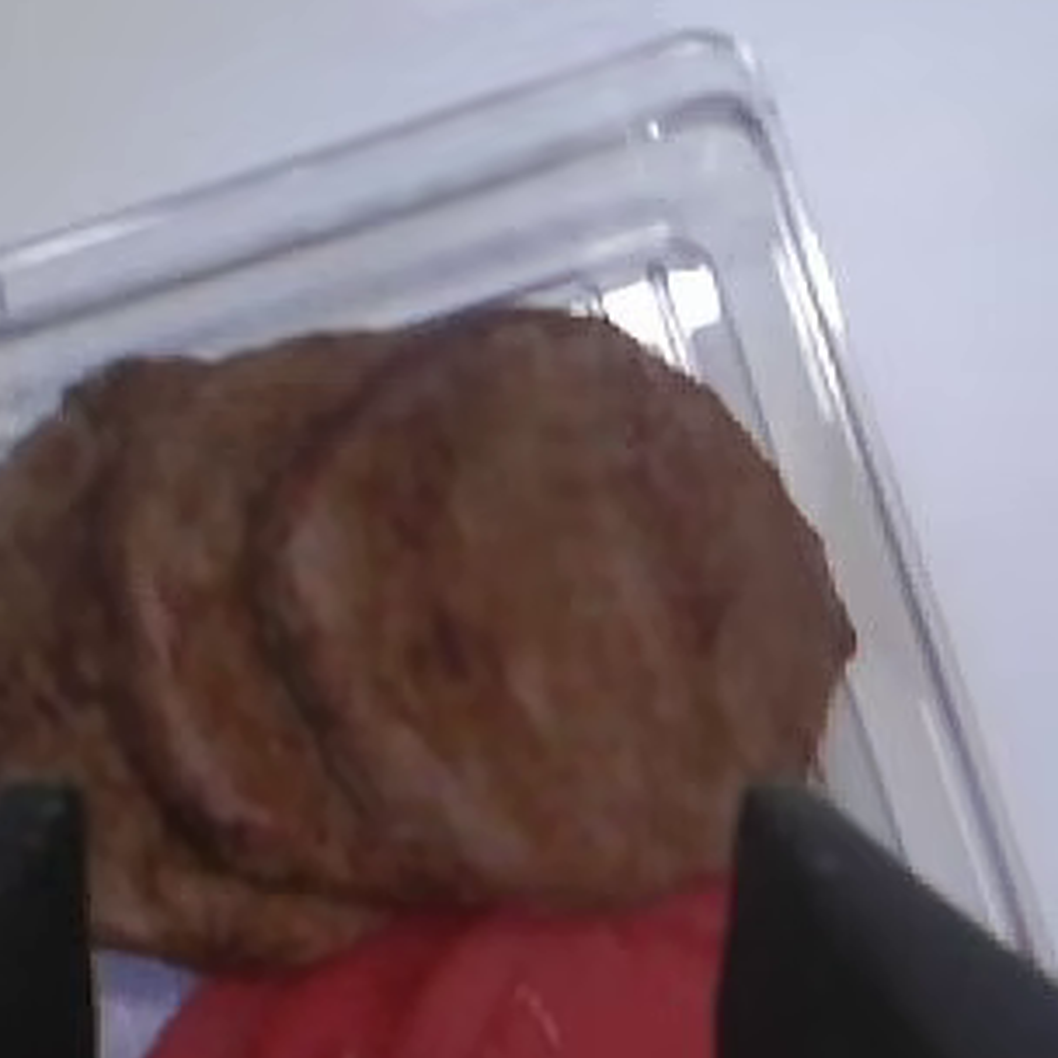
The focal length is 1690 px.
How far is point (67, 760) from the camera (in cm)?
22.5
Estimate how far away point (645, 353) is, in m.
0.254
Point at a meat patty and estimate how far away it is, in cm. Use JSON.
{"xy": [548, 596], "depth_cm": 23.4}
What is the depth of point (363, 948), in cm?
24.4
